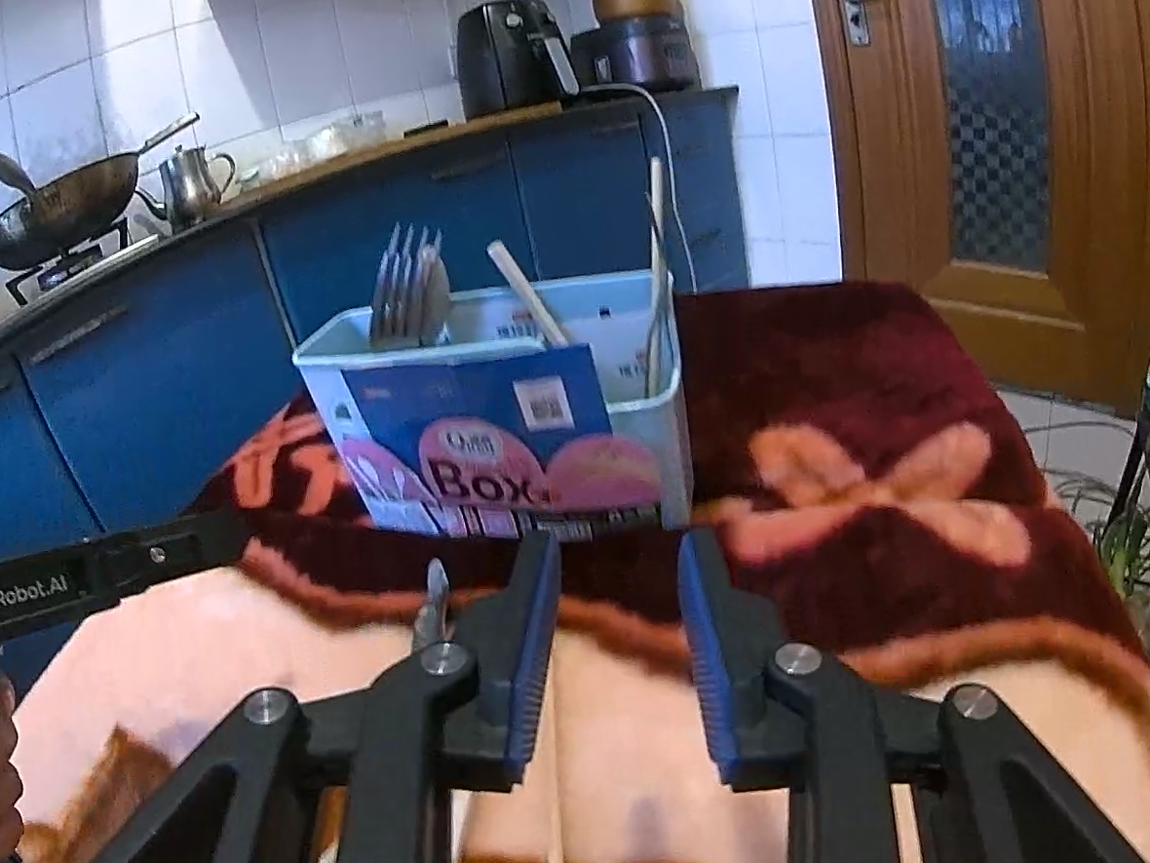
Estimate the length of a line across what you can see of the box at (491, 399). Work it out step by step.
Actual size ≈ 12.7 cm
Edges: (479, 290), (508, 537)
Size in pixels = sqrt((508 - 479)^2 + (537 - 290)^2) = 249 px
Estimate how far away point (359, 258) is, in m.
0.808
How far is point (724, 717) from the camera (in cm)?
7.4
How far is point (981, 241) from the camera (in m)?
1.219
